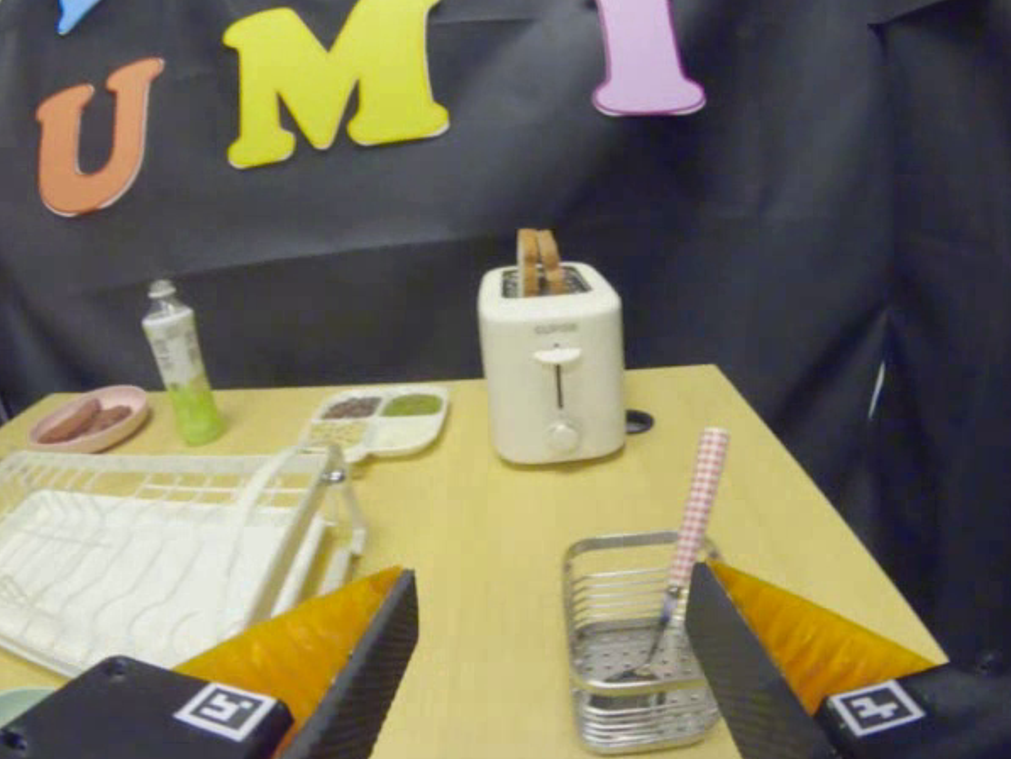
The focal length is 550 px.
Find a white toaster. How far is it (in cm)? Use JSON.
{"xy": [552, 336], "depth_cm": 44.8}
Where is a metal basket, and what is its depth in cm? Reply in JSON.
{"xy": [651, 712], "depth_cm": 21.3}
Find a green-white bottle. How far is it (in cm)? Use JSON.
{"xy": [170, 322], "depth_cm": 50.4}
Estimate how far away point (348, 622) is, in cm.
10.7
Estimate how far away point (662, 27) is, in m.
0.619
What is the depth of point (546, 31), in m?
0.617
